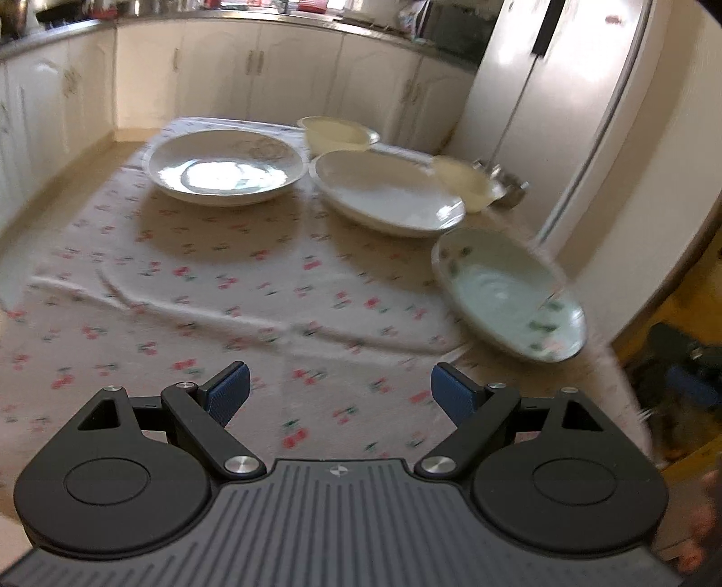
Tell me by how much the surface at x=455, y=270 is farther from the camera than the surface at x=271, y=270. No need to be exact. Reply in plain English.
Approximately 0.05 m.

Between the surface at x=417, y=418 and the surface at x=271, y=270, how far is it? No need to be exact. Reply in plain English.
Best guess: 0.15 m.

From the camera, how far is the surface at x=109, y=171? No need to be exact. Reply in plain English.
1.18 m, roughly.

